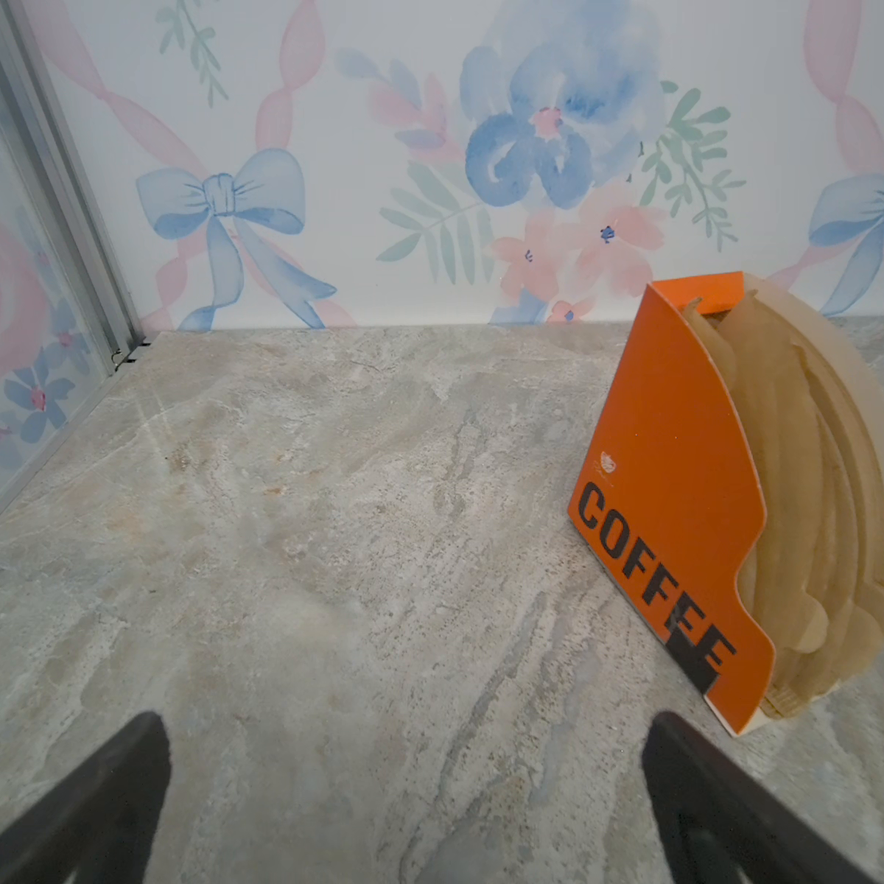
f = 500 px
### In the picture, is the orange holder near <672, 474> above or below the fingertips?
The orange holder near <672, 474> appears above the fingertips in the picture.

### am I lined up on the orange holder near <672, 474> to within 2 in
no

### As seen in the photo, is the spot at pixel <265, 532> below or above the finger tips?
In the photo, the spot at pixel <265, 532> is above the finger tips.

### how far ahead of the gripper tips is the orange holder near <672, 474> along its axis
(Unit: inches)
The orange holder near <672, 474> is 3.9 in ahead.

